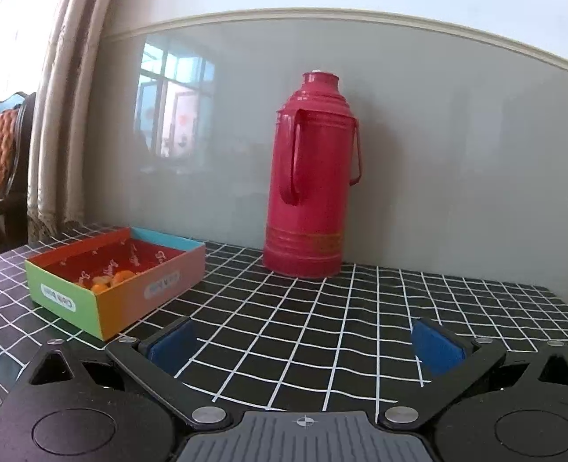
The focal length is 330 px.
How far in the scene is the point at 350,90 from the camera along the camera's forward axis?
2.089 feet

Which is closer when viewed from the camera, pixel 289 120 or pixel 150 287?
pixel 150 287

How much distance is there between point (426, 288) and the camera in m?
0.551

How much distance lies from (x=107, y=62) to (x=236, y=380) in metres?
0.930

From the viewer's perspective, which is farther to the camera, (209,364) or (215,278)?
(215,278)

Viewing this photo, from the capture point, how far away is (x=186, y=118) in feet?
2.417

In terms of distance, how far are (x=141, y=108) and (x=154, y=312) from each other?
1.974ft

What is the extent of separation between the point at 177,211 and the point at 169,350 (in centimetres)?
72.2

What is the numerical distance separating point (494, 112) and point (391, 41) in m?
0.270

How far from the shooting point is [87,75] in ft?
2.296

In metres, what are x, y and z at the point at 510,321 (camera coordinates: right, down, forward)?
(0.362, 0.144, 0.423)

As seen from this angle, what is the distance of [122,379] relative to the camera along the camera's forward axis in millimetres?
73

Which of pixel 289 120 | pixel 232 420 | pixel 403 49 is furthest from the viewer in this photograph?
pixel 403 49

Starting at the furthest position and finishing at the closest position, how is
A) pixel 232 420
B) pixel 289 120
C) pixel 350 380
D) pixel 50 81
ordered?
1. pixel 50 81
2. pixel 289 120
3. pixel 350 380
4. pixel 232 420

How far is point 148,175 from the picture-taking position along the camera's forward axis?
0.786 m

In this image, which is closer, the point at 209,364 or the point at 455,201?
the point at 209,364

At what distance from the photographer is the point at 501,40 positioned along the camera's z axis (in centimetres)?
52.6

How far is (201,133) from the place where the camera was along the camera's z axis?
2.405ft

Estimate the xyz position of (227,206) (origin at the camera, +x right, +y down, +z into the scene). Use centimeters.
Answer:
(-13.0, -5.5, 74.4)

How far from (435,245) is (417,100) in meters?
0.310

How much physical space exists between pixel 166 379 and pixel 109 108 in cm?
94.0

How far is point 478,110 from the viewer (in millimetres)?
574

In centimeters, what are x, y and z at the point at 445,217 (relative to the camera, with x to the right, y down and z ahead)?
(33.7, -2.9, 62.9)
